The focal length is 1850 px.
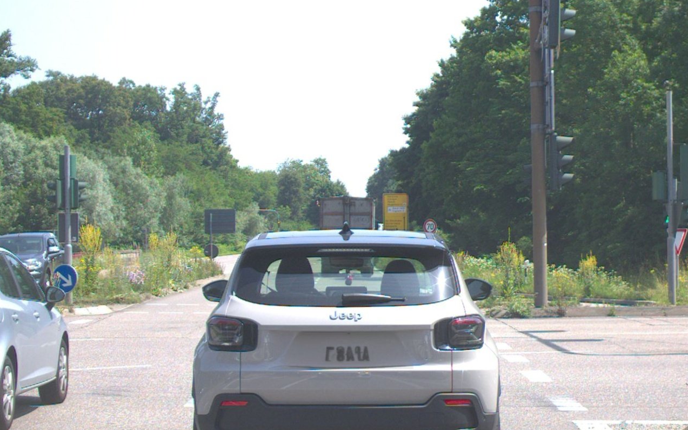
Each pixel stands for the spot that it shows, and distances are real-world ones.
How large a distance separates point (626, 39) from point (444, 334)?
56836 mm

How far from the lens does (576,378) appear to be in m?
19.2

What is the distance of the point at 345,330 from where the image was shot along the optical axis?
9849 mm

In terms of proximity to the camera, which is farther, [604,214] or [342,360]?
[604,214]

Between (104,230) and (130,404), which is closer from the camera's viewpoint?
(130,404)

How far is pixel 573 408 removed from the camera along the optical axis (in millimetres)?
16056

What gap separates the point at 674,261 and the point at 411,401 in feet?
165

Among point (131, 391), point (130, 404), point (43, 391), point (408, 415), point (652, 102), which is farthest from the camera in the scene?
point (652, 102)

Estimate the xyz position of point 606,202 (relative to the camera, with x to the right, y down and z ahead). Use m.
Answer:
(9.34, -0.43, 65.82)

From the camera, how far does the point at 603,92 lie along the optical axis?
210ft

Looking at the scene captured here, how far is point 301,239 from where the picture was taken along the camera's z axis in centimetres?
1056

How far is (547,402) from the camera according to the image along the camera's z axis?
16.7 m

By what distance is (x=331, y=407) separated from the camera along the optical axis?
386 inches

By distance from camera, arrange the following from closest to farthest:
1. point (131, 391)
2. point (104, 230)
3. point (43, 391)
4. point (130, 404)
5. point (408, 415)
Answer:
point (408, 415)
point (43, 391)
point (130, 404)
point (131, 391)
point (104, 230)

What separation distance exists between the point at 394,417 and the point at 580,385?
351 inches

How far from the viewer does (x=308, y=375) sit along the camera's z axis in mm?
9845

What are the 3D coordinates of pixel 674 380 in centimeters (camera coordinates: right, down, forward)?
(340, 169, 1895)

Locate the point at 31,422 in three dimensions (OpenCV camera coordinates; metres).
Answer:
(-2.50, 1.65, 14.82)

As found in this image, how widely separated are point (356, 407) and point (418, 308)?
635 millimetres

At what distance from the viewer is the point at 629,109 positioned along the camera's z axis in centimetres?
6380

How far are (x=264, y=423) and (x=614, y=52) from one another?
58.7 metres

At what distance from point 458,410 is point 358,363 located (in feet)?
1.96

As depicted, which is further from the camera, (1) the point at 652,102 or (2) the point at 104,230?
(1) the point at 652,102
